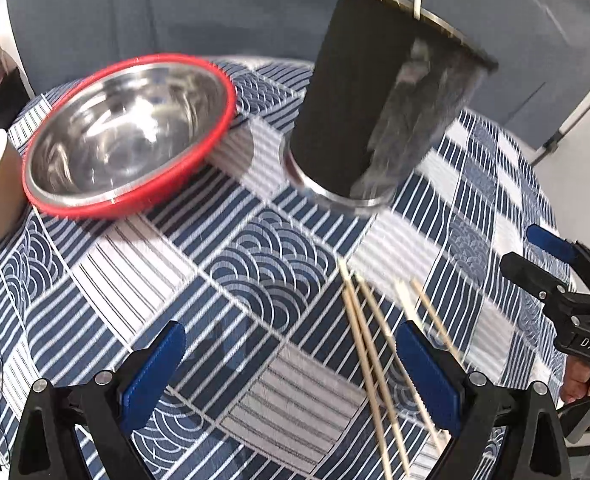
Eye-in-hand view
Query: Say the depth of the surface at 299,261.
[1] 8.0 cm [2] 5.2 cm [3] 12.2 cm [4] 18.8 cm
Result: 4
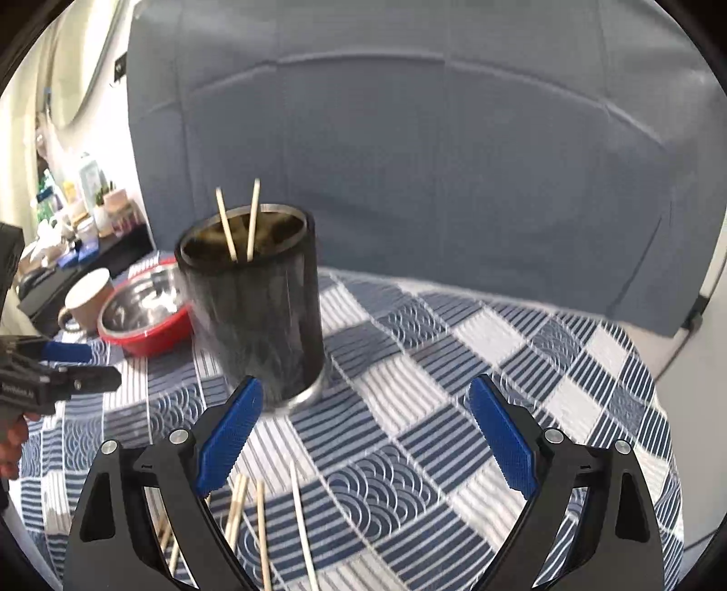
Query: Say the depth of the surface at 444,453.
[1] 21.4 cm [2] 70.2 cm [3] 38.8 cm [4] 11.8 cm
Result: 1
